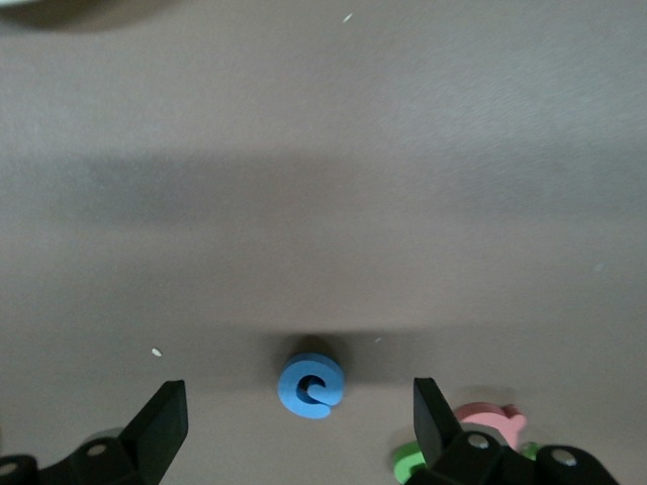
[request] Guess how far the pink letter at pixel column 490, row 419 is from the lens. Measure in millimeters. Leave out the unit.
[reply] 191
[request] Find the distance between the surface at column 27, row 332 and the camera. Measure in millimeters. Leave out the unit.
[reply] 197
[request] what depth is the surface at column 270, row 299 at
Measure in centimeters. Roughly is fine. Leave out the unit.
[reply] 19
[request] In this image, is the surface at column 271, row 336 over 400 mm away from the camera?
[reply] no
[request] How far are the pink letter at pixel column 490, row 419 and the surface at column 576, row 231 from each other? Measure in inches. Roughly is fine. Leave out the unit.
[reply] 4
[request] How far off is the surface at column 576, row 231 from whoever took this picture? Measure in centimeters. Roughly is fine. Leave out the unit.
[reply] 18
